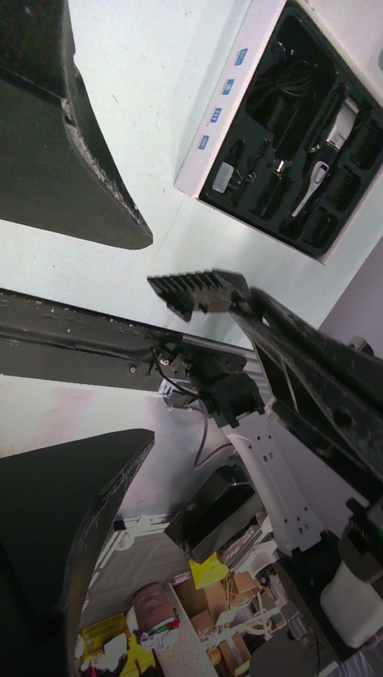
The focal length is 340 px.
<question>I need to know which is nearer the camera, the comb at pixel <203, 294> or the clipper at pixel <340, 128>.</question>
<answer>the comb</answer>
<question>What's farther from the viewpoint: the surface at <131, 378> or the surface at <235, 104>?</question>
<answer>the surface at <131, 378></answer>
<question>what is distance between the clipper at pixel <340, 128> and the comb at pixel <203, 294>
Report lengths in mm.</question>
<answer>417 mm</answer>
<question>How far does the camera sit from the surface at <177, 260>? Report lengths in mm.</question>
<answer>498 mm</answer>
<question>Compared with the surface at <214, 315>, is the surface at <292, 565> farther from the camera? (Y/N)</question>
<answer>N</answer>
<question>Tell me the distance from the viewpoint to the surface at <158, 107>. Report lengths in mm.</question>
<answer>379 mm</answer>
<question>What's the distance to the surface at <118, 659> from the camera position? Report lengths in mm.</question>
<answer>3075 mm</answer>
